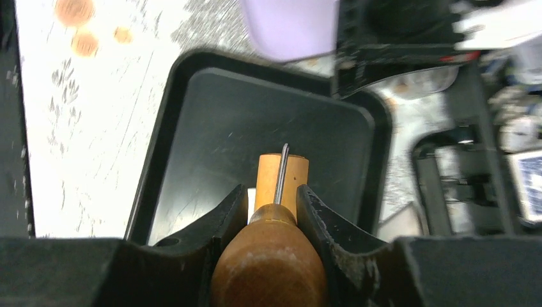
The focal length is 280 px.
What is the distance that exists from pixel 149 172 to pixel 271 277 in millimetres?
237

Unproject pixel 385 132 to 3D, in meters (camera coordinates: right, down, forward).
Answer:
(0.122, -0.026, 0.300)

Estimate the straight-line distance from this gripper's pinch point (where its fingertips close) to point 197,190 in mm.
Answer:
158

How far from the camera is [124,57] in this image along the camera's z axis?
11.40 inches

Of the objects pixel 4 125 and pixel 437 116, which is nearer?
pixel 4 125

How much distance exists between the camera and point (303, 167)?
21.4cm

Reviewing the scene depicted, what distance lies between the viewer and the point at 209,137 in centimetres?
29.3

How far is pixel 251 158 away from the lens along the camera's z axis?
29.6 cm

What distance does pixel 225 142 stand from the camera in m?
0.29

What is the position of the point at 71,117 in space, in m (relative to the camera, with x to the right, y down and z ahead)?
(-0.204, -0.040, 0.277)

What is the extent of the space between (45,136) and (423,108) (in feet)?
1.35

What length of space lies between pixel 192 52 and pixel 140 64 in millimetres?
62

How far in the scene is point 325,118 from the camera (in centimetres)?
31.2

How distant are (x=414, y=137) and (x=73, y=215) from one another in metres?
0.38

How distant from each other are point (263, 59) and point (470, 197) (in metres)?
0.27

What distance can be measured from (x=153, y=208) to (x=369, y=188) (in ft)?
0.75

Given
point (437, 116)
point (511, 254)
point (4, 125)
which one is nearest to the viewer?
point (511, 254)

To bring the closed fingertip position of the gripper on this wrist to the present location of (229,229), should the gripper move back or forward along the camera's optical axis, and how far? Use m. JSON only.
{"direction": "back", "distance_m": 0.061}

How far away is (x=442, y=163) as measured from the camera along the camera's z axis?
326mm

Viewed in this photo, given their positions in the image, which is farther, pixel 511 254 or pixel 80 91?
pixel 80 91

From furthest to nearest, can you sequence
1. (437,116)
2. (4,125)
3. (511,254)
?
(437,116)
(4,125)
(511,254)

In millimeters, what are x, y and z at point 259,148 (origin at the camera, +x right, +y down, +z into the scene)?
(-16, -9, 299)

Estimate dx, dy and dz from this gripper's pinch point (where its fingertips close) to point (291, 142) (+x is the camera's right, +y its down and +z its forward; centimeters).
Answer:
(2.1, -3.4, 15.5)

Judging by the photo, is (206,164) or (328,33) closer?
(206,164)

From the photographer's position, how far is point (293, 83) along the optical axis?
302 mm

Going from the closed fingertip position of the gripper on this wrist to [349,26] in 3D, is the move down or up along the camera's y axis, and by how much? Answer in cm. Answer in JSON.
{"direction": "up", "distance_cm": 11.9}

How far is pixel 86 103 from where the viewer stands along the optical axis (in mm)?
280
